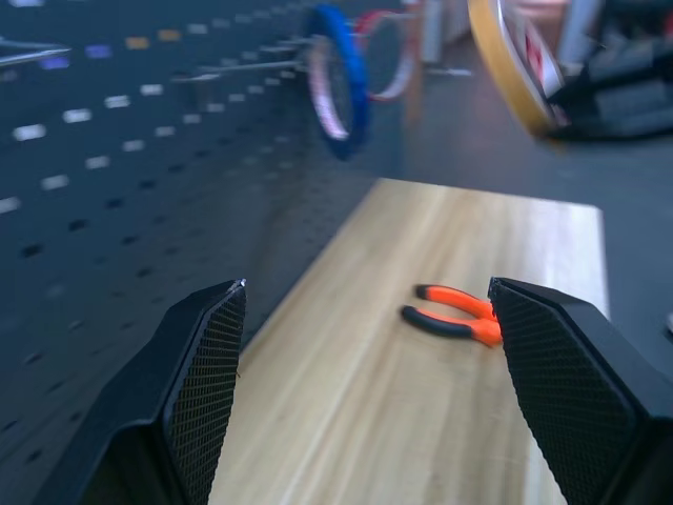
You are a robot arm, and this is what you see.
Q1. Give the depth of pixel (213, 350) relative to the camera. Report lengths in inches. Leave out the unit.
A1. 3.1

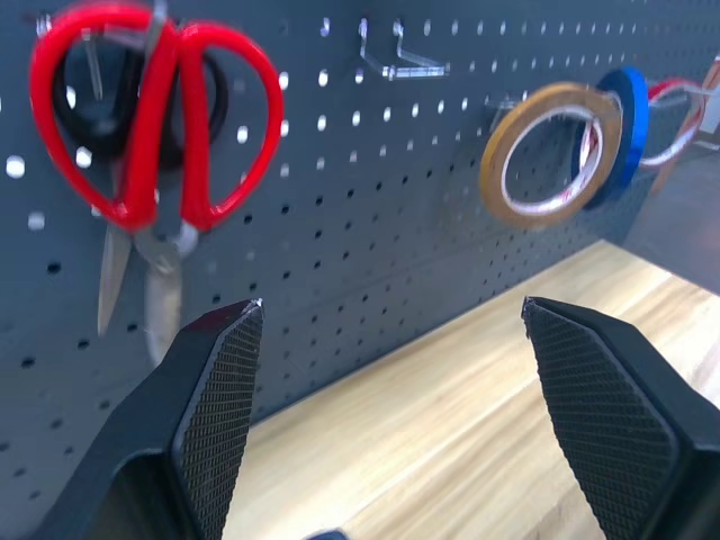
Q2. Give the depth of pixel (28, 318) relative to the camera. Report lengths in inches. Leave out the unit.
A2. 7.9

